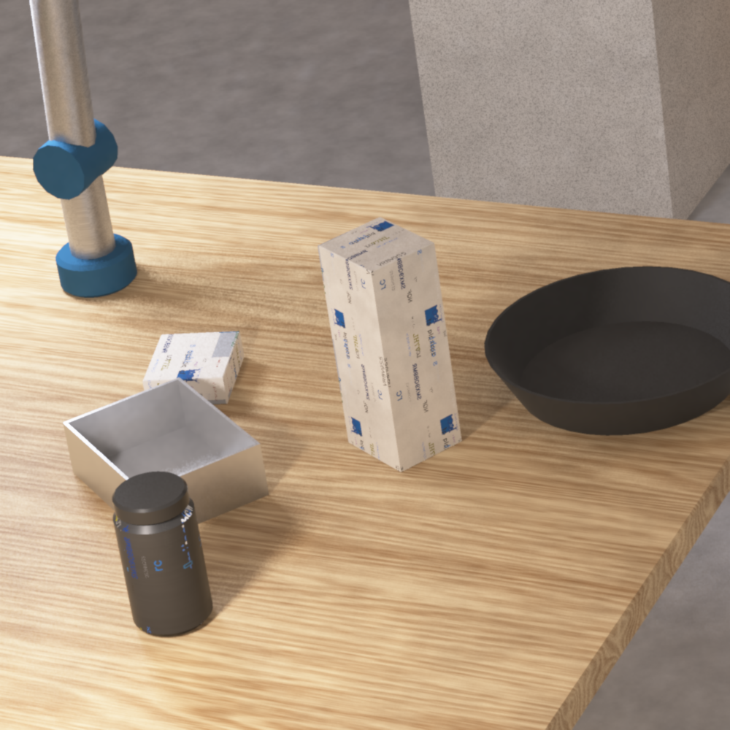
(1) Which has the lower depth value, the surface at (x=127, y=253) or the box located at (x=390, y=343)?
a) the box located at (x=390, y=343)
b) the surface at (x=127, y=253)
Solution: a
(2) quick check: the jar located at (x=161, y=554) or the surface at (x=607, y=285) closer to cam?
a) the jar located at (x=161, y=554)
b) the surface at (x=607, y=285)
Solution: a
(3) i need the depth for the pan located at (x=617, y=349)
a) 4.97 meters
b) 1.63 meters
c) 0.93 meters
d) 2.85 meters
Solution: d
